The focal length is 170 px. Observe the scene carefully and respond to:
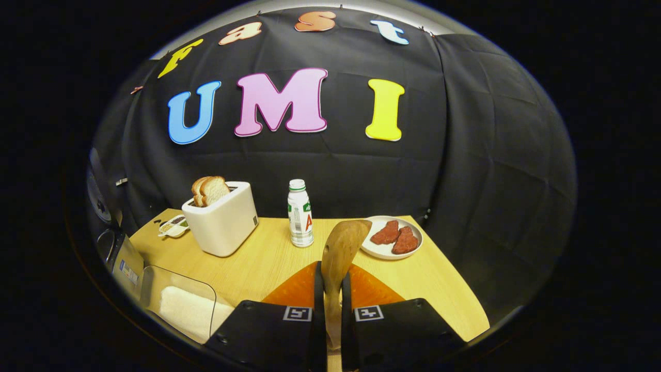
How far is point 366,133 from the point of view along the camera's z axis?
615 mm

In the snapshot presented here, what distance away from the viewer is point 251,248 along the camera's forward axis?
41.8 cm

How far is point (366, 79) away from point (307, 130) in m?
0.364

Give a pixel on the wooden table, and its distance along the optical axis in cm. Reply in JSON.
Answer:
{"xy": [258, 263], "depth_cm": 36.1}

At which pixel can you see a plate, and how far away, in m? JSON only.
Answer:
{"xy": [379, 250], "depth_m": 0.408}

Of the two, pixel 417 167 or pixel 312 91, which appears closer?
pixel 312 91

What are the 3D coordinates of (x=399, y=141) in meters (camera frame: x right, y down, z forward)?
(0.301, -0.239, 0.648)

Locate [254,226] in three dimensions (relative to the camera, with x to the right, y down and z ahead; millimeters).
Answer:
(-261, 140, 507)

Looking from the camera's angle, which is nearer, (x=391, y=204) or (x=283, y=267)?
(x=283, y=267)

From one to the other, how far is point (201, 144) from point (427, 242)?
95.3 cm

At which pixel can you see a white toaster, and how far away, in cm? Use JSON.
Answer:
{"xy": [222, 219], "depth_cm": 34.3}

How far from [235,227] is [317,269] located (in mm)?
385

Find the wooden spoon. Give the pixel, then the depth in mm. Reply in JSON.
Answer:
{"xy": [341, 245], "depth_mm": 109}

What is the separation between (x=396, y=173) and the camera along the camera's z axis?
698 millimetres

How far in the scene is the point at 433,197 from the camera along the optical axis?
788 mm

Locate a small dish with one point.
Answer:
(173, 226)

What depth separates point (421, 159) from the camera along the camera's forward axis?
0.694 m

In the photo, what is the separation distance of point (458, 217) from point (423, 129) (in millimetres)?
534

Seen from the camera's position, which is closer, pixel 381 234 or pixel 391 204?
pixel 381 234

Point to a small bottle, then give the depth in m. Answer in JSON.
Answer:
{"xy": [299, 214], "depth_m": 0.402}

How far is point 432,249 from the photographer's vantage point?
1.295ft

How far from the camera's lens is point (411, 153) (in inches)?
26.55

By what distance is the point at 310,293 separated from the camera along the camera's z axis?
0.083 metres
